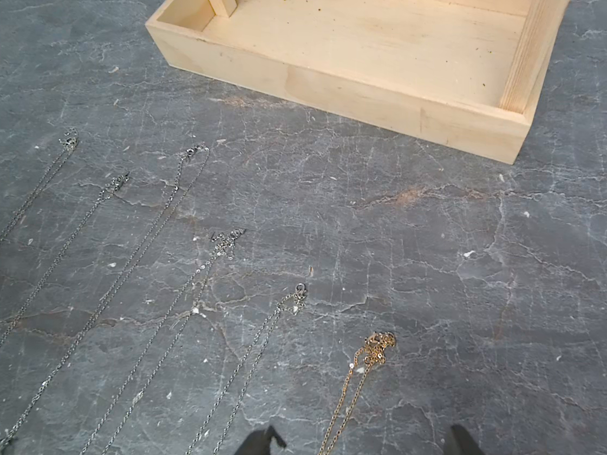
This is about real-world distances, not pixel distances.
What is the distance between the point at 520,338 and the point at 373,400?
91mm

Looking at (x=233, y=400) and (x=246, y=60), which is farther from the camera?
(x=246, y=60)

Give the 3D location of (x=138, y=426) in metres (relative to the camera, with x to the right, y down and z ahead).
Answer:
(-0.092, 0.107, 0.218)

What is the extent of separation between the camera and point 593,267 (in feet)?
0.648

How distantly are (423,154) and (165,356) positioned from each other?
21.4 centimetres

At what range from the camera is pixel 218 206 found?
0.278 meters

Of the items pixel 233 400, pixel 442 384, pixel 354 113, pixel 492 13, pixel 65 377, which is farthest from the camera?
pixel 492 13

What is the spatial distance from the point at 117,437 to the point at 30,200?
19.4 centimetres

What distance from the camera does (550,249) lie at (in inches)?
8.22

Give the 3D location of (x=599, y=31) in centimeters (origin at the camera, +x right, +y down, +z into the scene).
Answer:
(24.9, -15.4, 28.1)

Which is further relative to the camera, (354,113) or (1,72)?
(1,72)

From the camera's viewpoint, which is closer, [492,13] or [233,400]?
[233,400]

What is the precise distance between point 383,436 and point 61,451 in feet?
0.596

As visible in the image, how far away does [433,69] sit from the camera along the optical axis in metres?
0.294

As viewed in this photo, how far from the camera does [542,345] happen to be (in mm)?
185

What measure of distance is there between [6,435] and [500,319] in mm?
295

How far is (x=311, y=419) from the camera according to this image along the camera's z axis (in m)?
0.197

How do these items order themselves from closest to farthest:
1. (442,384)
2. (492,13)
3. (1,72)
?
(442,384) < (492,13) < (1,72)

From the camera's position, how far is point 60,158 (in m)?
0.333

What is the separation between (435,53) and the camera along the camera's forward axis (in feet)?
0.990

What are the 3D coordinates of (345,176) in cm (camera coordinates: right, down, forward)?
(3.3, -3.4, 26.7)

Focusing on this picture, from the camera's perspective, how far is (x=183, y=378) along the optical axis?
22.5 cm

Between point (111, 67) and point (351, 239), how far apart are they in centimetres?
28.5
